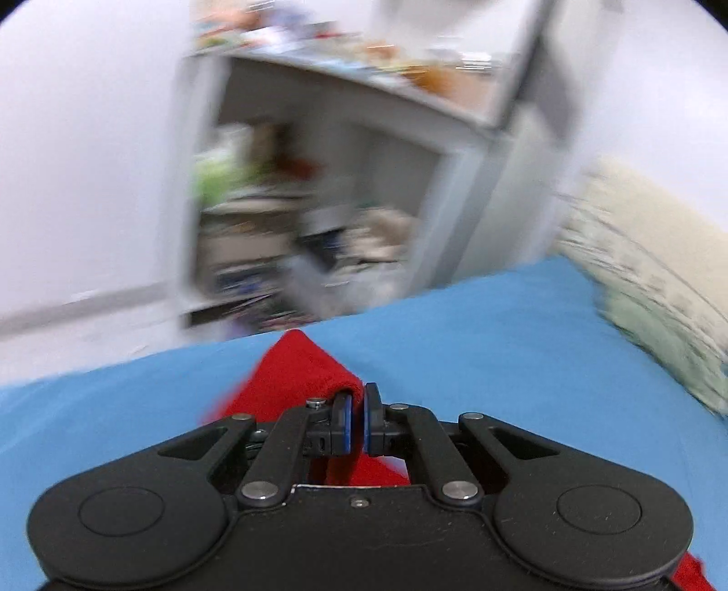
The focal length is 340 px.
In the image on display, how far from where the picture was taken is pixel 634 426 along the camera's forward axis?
1.313 ft

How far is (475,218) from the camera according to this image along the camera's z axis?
1.102 m

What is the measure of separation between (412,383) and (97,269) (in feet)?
2.789

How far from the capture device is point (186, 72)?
22.62 inches

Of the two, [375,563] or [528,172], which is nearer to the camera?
[375,563]

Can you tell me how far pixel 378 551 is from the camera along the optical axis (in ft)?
0.150

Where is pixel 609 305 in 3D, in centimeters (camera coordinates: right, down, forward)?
(81.4, -3.5, 87.8)

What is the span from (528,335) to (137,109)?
0.965 meters

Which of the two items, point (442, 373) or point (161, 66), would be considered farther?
point (161, 66)

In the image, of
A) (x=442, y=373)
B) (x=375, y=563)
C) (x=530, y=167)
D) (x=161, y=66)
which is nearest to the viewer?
(x=375, y=563)

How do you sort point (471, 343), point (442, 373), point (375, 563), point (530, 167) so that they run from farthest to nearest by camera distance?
1. point (530, 167)
2. point (471, 343)
3. point (442, 373)
4. point (375, 563)

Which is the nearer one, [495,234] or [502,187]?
[502,187]

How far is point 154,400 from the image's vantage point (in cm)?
20.3

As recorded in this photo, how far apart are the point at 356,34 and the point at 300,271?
755 millimetres

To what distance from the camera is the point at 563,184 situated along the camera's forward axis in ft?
4.441

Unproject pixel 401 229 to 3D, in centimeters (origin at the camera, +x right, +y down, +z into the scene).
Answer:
(9.7, -19.6, 74.4)

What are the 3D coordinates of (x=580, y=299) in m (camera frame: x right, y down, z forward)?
(0.655, -0.048, 0.844)

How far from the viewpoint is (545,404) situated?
367 millimetres

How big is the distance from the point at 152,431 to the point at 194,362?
74mm

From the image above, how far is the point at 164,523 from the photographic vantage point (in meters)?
0.045

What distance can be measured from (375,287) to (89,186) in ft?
2.508

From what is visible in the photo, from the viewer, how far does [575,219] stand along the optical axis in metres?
1.250

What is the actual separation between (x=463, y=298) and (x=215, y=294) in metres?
0.610
